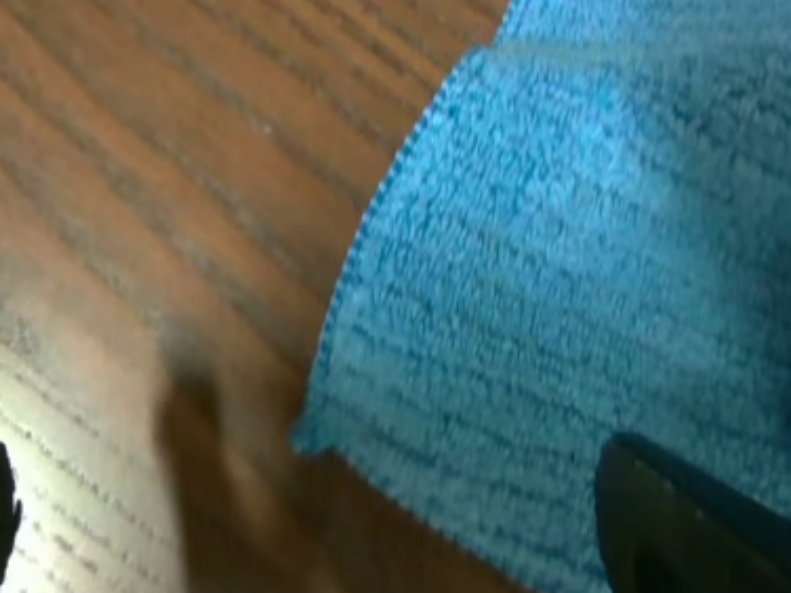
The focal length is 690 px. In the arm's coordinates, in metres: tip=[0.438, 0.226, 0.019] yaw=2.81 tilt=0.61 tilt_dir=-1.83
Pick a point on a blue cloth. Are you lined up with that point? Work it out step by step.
Blue cloth: pixel (686, 160)
Spot straight below the gripper: (301, 462)
Gap right in the picture ≈ 0.069 m
Gap up in the picture ≈ 0.053 m
Picture right, in the arm's axes = (cos(yaw), sin(yaw)) = (cos(2.81), sin(2.81)) = (-0.946, 0.326)
Picture up, in the arm's axes = (-sin(yaw), cos(yaw)) = (-0.326, -0.946)
Move = gap right × picture right + gap up × picture up = 0.069 × (-0.946, 0.326) + 0.053 × (-0.326, -0.946) = (-0.083, -0.028) m
New position = tip + move = (0.438, 0.226) + (-0.083, -0.028) = (0.355, 0.198) m
Distance to move = √((-0.083)² + (-0.028)²) = 0.088 m
Lined up (within 0.02 m)? 0.088 ≥ 0.02, so no
